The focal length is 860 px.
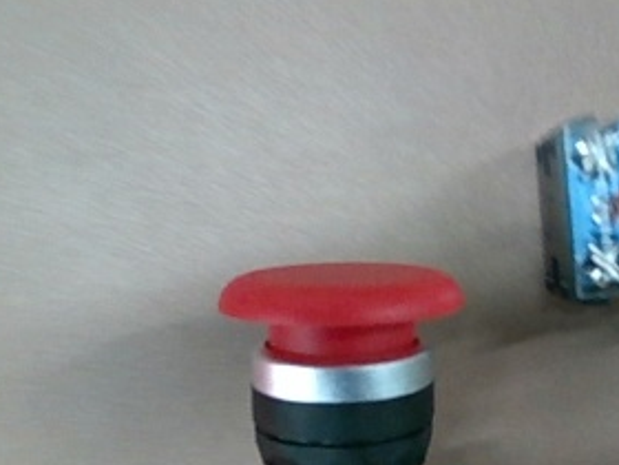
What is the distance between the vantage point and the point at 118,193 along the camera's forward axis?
7.34 inches

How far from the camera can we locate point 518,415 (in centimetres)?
18.2

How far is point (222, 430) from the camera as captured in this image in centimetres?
18.5

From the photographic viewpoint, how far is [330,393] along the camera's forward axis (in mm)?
125

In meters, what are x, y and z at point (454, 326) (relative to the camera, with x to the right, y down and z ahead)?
(0.031, 0.020, 0.183)

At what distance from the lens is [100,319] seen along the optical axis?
18.6cm

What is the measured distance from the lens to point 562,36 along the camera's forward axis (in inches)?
7.19

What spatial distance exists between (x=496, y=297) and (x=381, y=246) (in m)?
0.03

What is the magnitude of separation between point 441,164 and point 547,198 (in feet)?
0.08

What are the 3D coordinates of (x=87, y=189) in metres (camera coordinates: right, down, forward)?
(-0.046, -0.009, 0.187)

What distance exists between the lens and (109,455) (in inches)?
7.32

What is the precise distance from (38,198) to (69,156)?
0.036 feet

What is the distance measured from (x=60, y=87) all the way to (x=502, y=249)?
100 mm

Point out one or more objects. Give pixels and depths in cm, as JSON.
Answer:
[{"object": "red button", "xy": [341, 432], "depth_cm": 12.5}]

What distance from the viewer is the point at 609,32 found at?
182 mm
